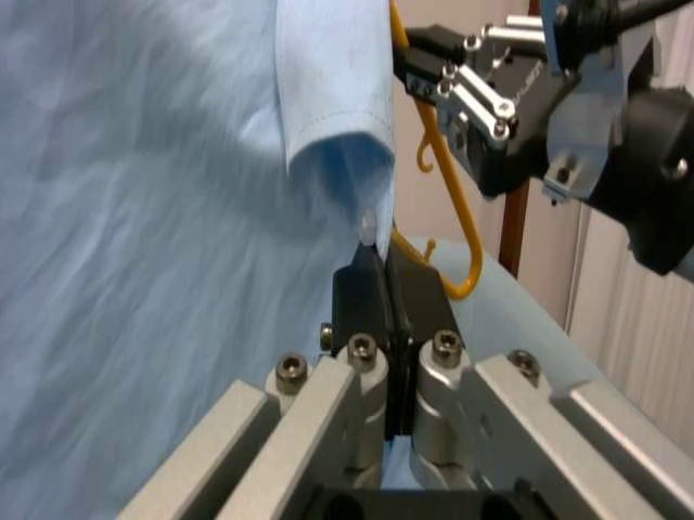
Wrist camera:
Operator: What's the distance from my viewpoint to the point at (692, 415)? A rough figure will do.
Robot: About 83cm.
